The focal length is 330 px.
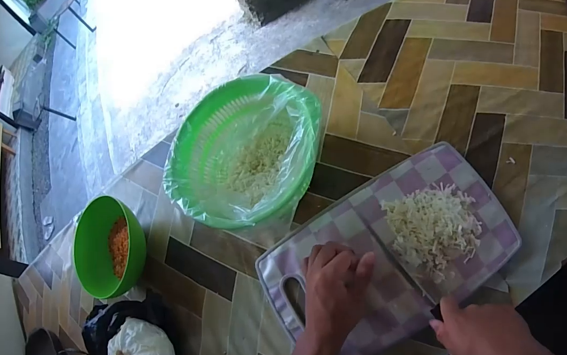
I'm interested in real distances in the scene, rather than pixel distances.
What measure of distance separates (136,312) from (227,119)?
1.246 ft

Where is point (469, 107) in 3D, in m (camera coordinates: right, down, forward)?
(0.302, -0.116, 0.471)

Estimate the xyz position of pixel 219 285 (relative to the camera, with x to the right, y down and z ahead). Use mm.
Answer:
(-113, 177, 526)

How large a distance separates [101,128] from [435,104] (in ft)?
11.693

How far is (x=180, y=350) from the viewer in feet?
1.634

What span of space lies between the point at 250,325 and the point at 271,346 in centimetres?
4.8

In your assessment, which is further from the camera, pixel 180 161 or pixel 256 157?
pixel 256 157

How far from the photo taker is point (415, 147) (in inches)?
19.11

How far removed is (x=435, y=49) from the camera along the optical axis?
1.732 feet

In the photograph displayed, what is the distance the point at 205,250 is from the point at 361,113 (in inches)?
14.08

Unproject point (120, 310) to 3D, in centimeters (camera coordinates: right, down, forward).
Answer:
(-31.6, 23.9, 52.5)

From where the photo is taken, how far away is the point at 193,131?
0.505 m

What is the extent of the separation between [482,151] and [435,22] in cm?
29.0

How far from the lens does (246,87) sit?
19.02 inches

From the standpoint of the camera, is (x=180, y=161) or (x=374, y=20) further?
(x=374, y=20)

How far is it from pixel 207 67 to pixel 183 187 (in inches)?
78.53

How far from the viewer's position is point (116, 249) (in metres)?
0.598

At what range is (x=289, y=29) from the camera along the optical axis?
205.6 cm

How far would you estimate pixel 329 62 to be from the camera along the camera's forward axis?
59.7cm

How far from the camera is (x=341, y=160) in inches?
20.50
